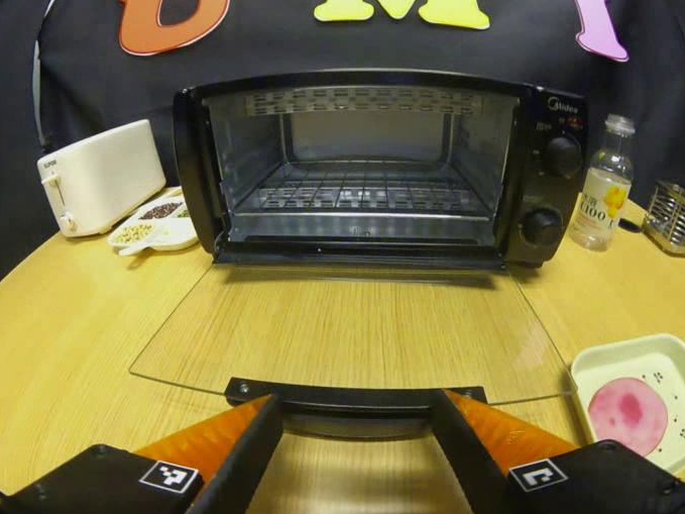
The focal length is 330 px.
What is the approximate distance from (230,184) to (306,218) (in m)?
0.08

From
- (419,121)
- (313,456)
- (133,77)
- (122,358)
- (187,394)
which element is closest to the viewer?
(313,456)

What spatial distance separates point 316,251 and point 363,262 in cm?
4.3

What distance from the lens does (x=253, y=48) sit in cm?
46.9

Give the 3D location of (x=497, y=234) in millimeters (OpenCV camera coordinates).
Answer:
(134, -23, 254)

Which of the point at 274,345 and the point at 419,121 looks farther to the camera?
the point at 419,121

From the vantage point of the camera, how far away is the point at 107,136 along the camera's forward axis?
0.35 meters

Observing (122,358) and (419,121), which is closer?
(122,358)

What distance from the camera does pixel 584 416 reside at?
0.13m

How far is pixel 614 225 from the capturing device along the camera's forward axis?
0.925ft

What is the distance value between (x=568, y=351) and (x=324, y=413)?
186 millimetres

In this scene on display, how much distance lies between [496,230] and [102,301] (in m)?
0.40

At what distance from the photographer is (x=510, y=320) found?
0.23 m

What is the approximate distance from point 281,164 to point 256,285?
0.713 feet

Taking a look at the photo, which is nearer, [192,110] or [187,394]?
[187,394]

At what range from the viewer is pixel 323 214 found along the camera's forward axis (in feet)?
0.92

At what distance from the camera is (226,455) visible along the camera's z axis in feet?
0.28

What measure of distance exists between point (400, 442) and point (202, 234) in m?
0.25

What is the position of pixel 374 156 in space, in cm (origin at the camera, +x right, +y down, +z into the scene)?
(4.4, -16.1, 43.0)

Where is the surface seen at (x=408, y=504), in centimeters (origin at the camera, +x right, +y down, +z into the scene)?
(3.1, 14.3, 11.5)

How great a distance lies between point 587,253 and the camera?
304 millimetres

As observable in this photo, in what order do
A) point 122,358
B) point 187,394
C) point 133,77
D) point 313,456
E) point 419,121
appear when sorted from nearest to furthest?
point 313,456, point 187,394, point 122,358, point 419,121, point 133,77

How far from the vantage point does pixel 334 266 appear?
0.954 feet
